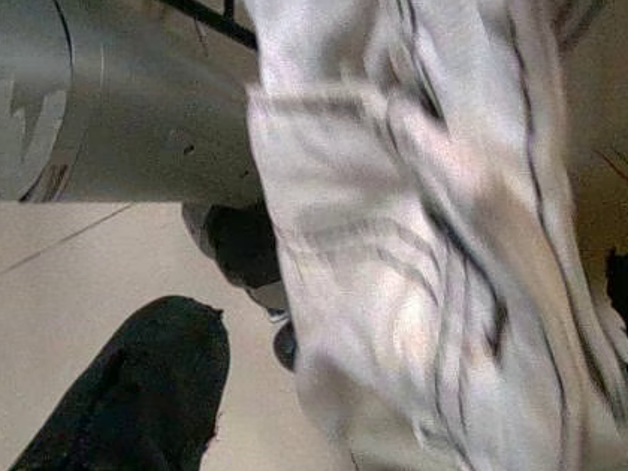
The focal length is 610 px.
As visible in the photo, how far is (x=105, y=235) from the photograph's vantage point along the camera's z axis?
2.847ft

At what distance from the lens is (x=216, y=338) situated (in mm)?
98

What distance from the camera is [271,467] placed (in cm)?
67.8

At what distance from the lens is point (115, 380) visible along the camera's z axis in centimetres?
7.6

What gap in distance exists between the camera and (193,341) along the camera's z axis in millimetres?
90

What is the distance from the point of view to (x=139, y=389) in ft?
0.260

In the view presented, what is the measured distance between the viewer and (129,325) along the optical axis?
3.71 inches

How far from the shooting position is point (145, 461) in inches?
2.78
